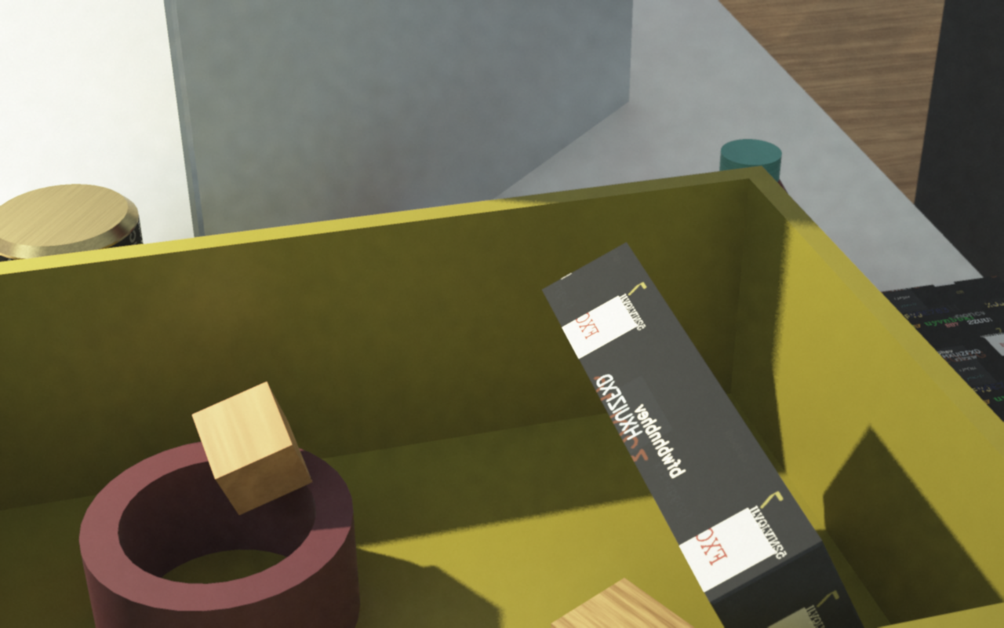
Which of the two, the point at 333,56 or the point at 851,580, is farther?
the point at 333,56

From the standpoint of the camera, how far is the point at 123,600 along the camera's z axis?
54.7cm

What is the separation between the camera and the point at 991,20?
127.0 cm

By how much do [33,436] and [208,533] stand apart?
90 millimetres

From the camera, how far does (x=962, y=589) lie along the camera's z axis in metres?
0.539

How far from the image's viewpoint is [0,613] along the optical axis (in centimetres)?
60.9

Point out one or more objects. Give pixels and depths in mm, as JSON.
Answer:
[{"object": "cube", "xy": [252, 448], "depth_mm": 577}]

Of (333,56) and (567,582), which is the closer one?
(567,582)

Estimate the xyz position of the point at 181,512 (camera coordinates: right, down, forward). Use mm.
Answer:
(-132, 82, 621)

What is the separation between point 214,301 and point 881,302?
0.902 ft

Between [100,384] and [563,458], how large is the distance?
8.25 inches

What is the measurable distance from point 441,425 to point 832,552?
0.187 m

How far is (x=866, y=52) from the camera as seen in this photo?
3373 mm

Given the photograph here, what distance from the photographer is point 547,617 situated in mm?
604

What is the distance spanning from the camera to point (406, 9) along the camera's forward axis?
2.594 feet

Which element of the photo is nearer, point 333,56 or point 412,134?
point 333,56

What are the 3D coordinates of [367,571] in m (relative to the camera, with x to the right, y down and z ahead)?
(-0.056, 0.107, 0.629)

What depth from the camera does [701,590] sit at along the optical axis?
0.617 m
